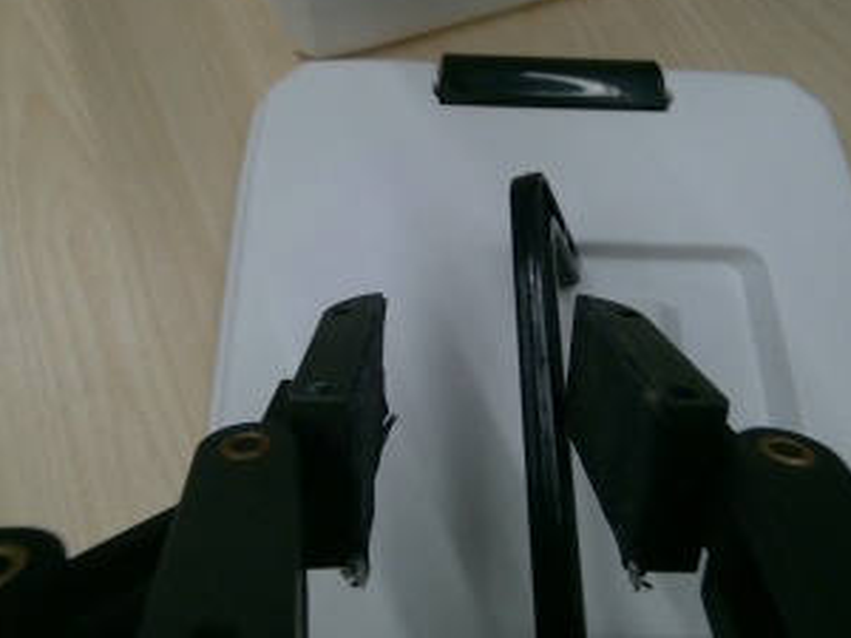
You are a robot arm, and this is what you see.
(1) Next: overall length of the black latch. Answer in centimeters.
Solution: 6.7 centimetres
(2) Which is farther from the spot the photo was taken from, the black latch or the thin black handle?
Solution: the black latch
(3) Determine the distance from the thin black handle at (540, 282) to the black latch at (551, 77). Answer in centimeters.
Solution: 10.6 centimetres
